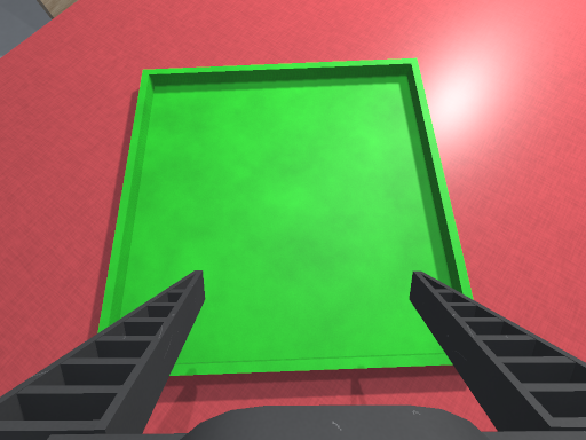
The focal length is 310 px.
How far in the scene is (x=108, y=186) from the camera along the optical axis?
1.014 feet

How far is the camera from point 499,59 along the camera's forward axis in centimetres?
35.8

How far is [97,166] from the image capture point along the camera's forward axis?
317mm

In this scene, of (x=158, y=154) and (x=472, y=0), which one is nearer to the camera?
(x=158, y=154)

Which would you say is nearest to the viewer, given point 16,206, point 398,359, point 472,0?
point 398,359

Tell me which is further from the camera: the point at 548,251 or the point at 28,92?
the point at 28,92

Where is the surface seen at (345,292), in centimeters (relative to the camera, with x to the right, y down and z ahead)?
(4.5, 6.3, 26.6)

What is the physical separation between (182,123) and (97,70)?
0.14 metres

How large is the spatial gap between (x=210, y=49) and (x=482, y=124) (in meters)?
0.32

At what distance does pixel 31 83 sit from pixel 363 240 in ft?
1.37

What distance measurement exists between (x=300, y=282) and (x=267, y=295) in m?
0.03

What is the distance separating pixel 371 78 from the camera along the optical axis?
34.7 cm

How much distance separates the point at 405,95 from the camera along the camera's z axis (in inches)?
13.32

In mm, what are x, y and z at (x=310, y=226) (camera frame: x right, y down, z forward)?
(17, 6, 288)

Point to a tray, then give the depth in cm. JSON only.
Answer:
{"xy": [287, 214], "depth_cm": 29.2}

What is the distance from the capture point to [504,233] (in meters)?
0.29

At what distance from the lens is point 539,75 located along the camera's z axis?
349 millimetres

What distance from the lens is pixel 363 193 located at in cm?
29.9
